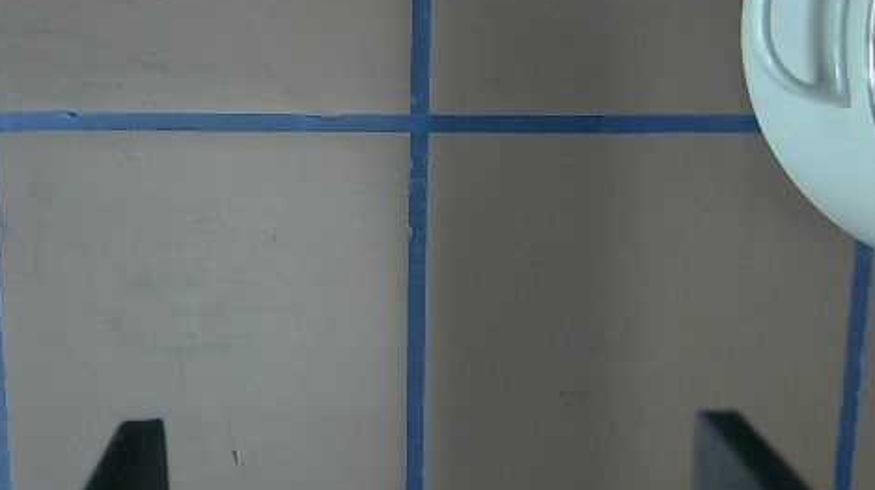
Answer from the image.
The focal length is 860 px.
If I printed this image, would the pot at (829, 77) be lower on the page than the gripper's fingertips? No
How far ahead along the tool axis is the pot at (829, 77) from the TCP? Approx. 181 mm
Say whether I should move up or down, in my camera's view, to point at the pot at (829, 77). Up
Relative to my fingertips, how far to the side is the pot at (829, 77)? Right 171 mm
